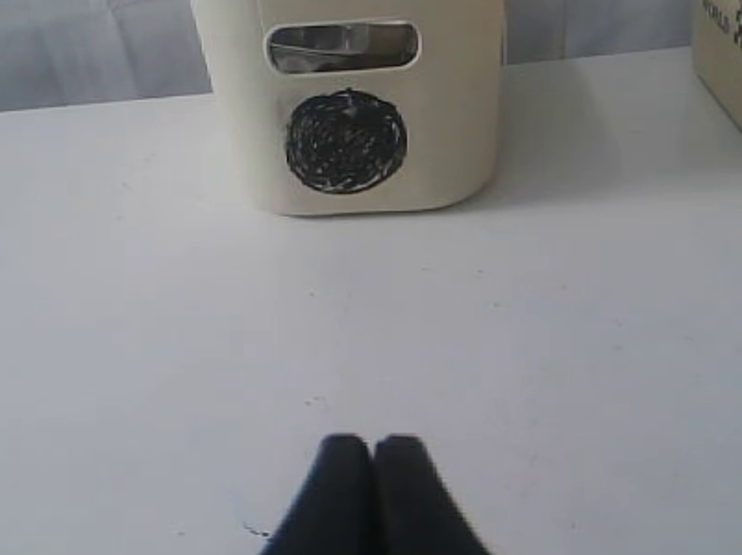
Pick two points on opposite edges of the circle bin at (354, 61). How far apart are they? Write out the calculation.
Real size ≈ 15.7 cm
Opposite edges: (203, 52), (503, 34)
Size in the image = √((503 − 203)² + (52 − 34)²) = 301 px
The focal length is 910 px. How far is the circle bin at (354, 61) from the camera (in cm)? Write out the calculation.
Distance from the camera = focal length × real size ÷ size in the image = 910 × 15.7 ÷ 301 = 47.5 cm
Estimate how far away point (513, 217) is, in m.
0.514
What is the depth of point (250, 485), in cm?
35.5
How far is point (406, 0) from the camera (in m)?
0.440
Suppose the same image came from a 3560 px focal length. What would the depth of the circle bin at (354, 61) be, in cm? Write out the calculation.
Distance from the camera = focal length × real size ÷ size in the image = 3560 × 15.7 ÷ 301 = 185.7 cm
